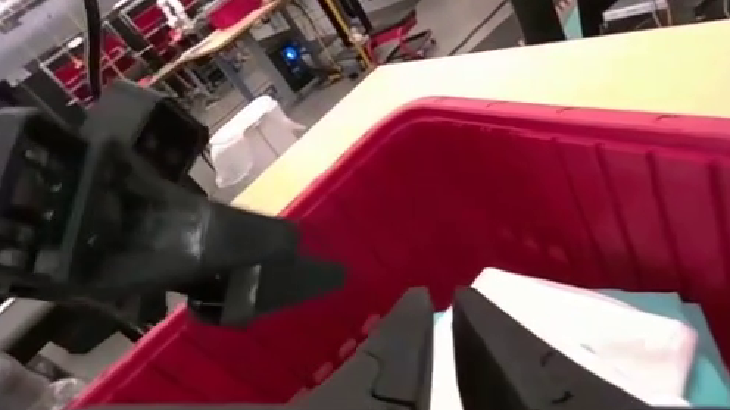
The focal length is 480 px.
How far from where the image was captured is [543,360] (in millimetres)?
72

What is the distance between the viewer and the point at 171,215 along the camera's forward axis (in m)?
0.185

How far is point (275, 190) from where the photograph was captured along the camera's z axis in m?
0.876

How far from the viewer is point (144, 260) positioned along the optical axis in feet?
0.601

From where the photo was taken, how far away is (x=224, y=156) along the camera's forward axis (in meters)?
2.458

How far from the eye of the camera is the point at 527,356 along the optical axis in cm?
7.4

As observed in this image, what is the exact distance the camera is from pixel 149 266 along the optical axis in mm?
183

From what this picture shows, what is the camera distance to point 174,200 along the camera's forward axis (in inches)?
7.29
